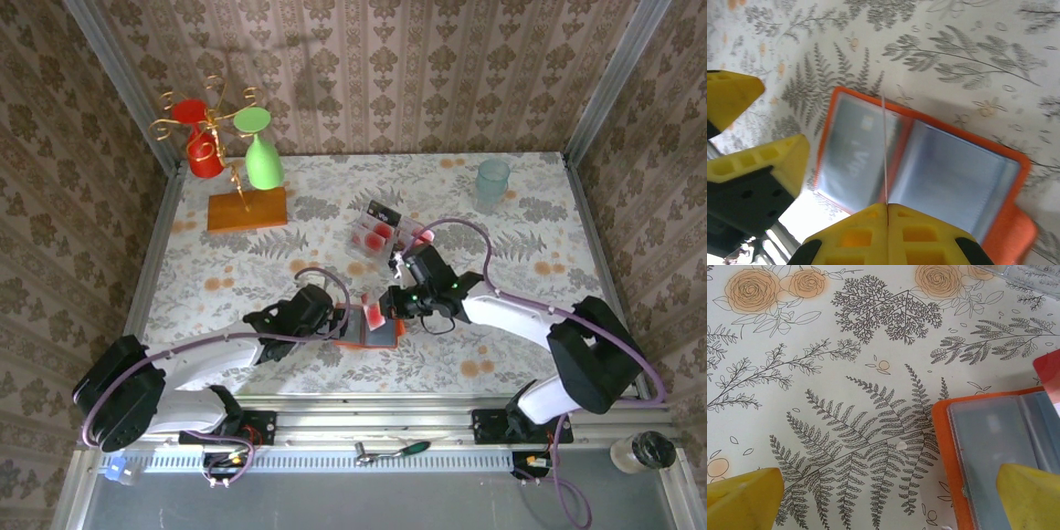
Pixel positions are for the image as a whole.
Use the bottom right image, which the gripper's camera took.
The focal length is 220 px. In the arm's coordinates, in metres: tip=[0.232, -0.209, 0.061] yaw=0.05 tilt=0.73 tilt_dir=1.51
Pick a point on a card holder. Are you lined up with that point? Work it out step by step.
Card holder: at (994, 442)
Spot straight below the gripper: (882, 470)
Error right in the image ≈ 0.067 m
Error up in the image ≈ 0.016 m
Image right, in the arm's axes = (cos(yaw), sin(yaw)) = (cos(0.05), sin(0.05)) = (0.999, 0.050)
Image up, in the arm's axes = (-sin(yaw), cos(yaw)) = (-0.050, 0.999)
Move = error right × image right + error up × image up = 0.067 × (0.999, 0.050) + 0.016 × (-0.050, 0.999) = (0.066, 0.019) m
New position = tip + move = (0.232, -0.209) + (0.066, 0.019) = (0.298, -0.190) m
Length of the move = √(0.066² + 0.019²) = 0.069 m
Lined up (within 0.02 m)? 0.069 ≥ 0.02, so no
